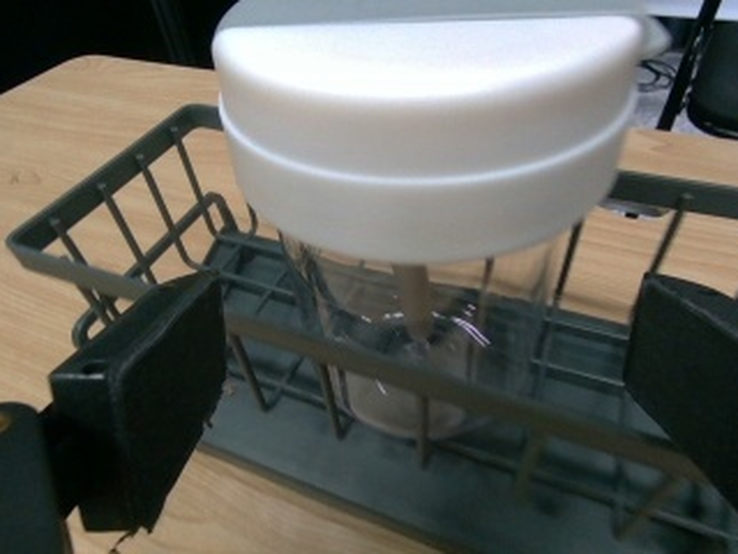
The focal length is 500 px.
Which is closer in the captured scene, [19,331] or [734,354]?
[734,354]

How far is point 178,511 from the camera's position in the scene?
0.190 metres

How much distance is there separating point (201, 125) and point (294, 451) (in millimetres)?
132

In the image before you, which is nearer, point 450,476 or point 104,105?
point 450,476

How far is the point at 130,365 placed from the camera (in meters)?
0.064

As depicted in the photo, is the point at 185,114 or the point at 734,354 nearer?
the point at 734,354

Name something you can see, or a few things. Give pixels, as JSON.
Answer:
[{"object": "jar", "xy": [418, 114]}]

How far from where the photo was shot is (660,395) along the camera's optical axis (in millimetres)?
85

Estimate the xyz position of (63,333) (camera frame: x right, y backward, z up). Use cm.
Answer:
(-15.7, -25.9, -2.9)

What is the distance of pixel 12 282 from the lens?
0.947 feet

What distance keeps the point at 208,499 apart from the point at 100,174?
0.126 m

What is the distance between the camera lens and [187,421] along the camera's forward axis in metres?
0.080

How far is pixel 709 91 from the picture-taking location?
2.492 feet

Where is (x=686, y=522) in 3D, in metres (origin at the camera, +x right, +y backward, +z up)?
(0.093, -0.145, -0.072)

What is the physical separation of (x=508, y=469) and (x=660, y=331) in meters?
0.104

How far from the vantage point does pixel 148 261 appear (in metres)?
0.199

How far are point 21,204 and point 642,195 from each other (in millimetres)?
376

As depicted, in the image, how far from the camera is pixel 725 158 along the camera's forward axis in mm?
326
